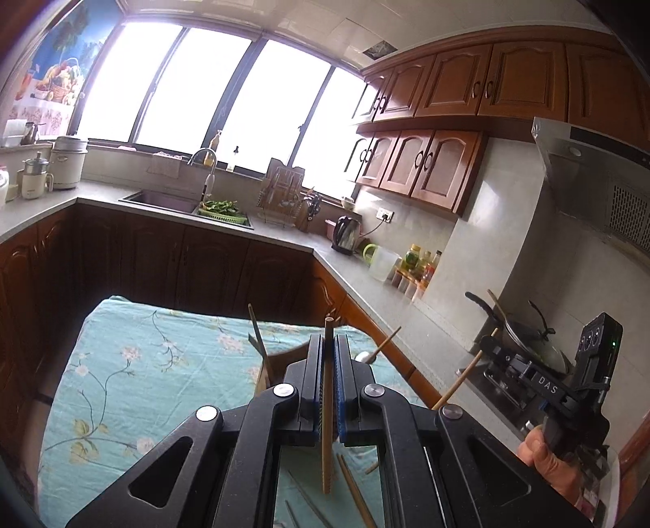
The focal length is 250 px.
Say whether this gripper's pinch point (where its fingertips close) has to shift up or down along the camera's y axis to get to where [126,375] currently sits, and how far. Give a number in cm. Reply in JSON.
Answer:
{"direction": "down", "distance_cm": 13.4}

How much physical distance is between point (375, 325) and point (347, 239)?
87.9 cm

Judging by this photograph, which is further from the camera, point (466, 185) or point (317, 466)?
point (466, 185)

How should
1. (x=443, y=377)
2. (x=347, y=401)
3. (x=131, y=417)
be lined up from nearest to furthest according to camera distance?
(x=347, y=401) → (x=131, y=417) → (x=443, y=377)

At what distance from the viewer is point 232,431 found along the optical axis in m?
0.062

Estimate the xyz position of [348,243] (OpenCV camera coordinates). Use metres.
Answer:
(0.154, -0.207, 1.722)

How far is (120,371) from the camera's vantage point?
31.6 cm

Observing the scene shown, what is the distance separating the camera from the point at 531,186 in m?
0.699

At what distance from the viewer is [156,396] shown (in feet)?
1.046

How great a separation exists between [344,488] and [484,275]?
866 millimetres

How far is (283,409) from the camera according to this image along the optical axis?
0.240ft

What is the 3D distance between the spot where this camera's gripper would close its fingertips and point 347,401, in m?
0.054

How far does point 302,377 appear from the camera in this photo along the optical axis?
0.301ft

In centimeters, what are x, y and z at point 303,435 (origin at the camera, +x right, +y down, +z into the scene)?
(-0.7, 4.8, 6.8)

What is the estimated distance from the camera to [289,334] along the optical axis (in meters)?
0.643

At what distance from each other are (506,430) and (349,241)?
145.6cm

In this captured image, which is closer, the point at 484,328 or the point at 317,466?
the point at 317,466

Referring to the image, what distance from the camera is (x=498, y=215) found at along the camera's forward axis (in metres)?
0.836

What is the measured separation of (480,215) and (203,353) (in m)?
1.081

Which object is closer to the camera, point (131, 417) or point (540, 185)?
point (131, 417)

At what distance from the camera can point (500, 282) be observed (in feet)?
2.585

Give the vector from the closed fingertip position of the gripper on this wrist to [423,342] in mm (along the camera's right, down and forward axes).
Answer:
(341, 199, 713)

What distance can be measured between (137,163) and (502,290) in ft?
7.060

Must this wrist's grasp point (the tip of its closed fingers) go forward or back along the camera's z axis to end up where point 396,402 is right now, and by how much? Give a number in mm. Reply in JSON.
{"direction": "back", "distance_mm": 57}

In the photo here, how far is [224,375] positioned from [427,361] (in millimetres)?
566

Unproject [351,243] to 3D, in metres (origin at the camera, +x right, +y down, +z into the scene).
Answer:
(0.172, -0.212, 1.735)

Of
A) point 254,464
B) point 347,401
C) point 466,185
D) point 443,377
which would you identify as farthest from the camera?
point 466,185
